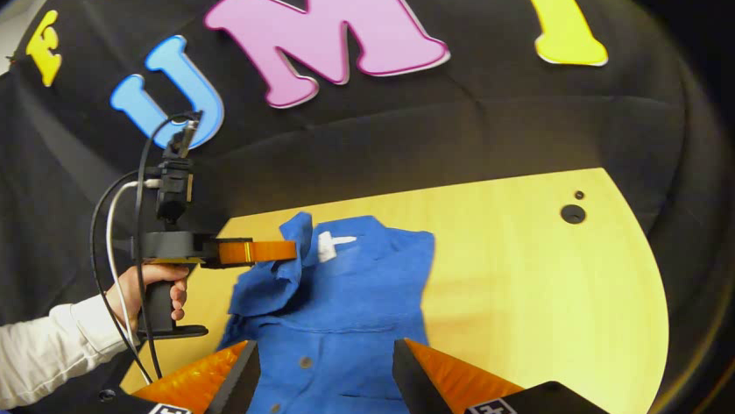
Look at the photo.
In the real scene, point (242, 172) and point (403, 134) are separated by 44 cm, point to point.
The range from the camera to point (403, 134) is 55 cm.
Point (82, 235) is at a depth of 62 cm.
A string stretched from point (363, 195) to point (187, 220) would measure 75 cm.
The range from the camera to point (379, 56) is 41 cm.
